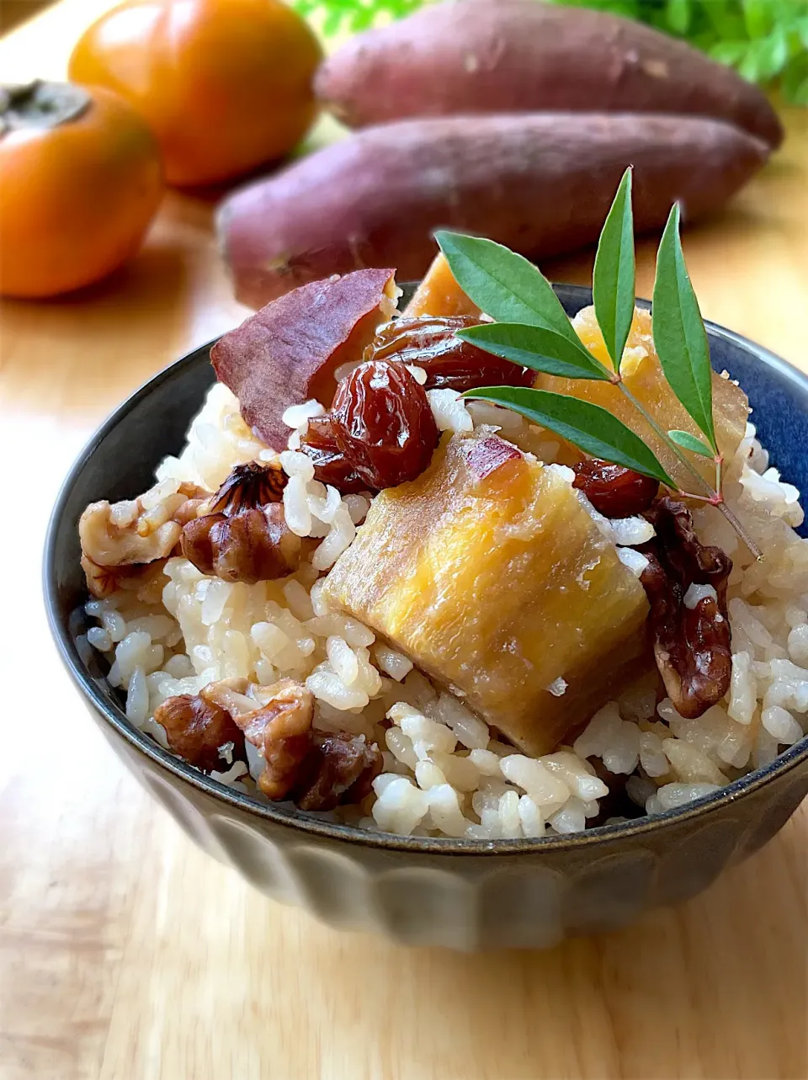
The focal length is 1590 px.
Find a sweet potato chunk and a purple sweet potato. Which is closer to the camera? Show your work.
Sweet potato chunk: at (497, 590), depth: about 22.1 cm
Purple sweet potato: at (473, 190), depth: about 42.2 cm
Depths: 22.1 < 42.2
Answer: sweet potato chunk
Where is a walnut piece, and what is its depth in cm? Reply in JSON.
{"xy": [679, 622], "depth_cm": 23.1}
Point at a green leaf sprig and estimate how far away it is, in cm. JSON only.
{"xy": [568, 357], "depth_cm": 23.0}
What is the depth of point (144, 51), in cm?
46.5
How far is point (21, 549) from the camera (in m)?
0.348
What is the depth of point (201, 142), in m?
0.476
